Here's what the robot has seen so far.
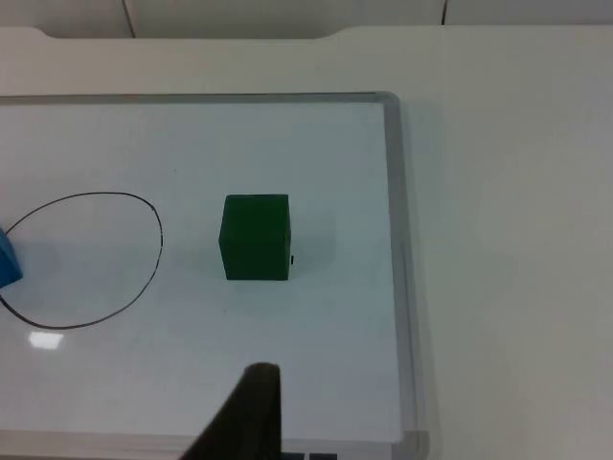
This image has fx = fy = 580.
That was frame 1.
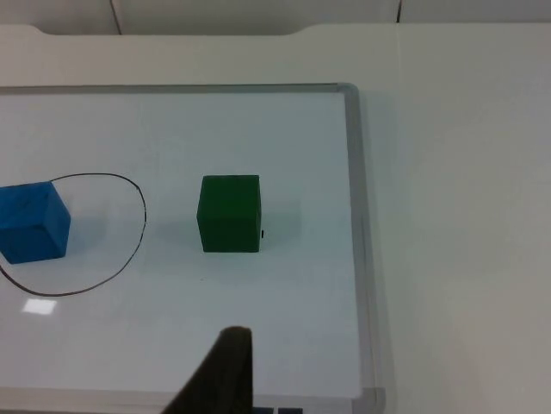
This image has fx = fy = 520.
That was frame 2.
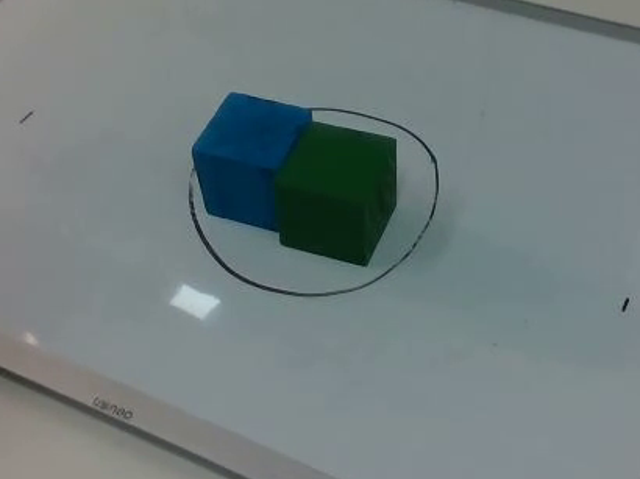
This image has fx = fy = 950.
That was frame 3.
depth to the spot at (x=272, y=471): 41.5 cm
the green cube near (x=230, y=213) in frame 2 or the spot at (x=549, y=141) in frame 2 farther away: The spot at (x=549, y=141) in frame 2
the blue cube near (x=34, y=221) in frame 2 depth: 43.0 cm
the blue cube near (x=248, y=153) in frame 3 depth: 48.2 cm
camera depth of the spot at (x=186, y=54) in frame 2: 67.5 cm
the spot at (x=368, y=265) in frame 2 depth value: 44.6 cm
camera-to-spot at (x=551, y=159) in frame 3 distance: 53.9 cm
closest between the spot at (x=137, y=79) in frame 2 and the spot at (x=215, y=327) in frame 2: The spot at (x=215, y=327) in frame 2
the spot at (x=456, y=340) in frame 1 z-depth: 42.1 cm
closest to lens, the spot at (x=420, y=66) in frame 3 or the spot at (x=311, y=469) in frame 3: The spot at (x=311, y=469) in frame 3
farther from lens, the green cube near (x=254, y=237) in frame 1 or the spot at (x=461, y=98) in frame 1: The spot at (x=461, y=98) in frame 1
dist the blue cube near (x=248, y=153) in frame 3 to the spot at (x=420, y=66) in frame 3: 17.2 cm
